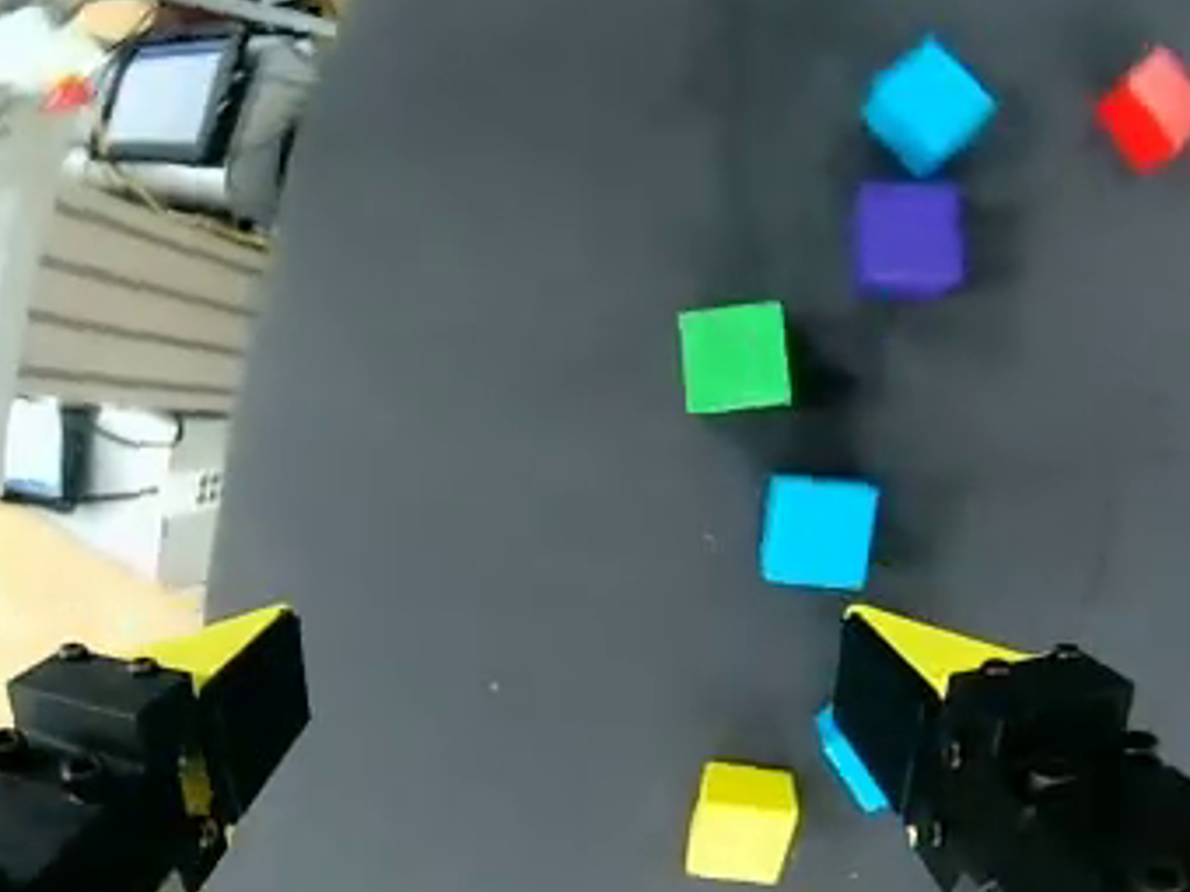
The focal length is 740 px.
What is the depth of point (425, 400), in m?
0.256
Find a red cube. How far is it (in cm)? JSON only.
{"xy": [1153, 113], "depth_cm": 19.2}
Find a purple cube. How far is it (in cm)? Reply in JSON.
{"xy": [904, 218], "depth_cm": 20.5}
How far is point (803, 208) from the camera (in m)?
0.240
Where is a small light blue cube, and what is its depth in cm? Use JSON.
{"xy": [929, 106], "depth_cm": 20.7}
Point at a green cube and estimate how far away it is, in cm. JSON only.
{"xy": [733, 348], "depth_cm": 21.0}
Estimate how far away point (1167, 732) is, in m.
0.194
